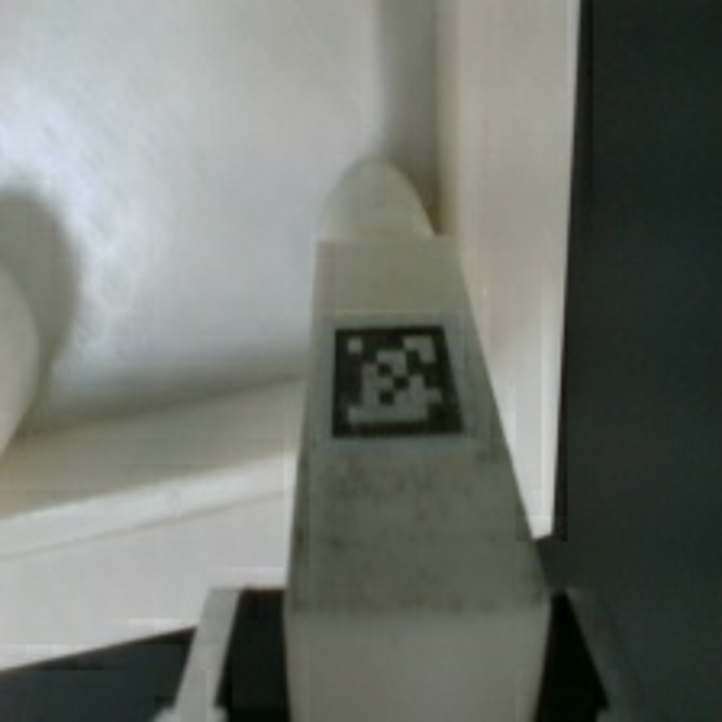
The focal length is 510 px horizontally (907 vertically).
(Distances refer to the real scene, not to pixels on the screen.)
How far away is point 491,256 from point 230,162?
7.2 centimetres

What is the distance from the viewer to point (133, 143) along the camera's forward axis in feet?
0.453

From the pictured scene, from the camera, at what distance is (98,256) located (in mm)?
145

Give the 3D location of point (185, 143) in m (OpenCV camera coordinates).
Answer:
(-0.049, -0.032, 0.139)

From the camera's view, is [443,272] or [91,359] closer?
[443,272]

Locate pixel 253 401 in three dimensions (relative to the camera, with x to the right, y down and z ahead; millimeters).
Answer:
(-34, 8, 154)

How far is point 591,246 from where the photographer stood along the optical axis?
157mm

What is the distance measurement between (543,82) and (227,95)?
8.0 centimetres

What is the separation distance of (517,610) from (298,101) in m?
0.103

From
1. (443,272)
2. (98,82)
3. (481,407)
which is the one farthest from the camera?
(98,82)

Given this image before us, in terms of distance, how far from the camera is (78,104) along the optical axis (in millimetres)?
135

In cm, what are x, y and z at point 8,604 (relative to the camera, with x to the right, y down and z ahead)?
(-9.9, 3.9, 14.1)

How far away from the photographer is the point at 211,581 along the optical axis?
0.142 metres

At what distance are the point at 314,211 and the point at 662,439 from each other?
0.127 m

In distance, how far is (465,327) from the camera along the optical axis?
91mm

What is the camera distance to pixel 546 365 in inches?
5.19

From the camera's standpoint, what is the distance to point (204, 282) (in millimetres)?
149

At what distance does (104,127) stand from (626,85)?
0.475 feet

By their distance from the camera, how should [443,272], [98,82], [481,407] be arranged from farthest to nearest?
[98,82], [443,272], [481,407]

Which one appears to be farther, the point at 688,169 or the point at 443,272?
the point at 688,169

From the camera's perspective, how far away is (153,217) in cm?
14.3
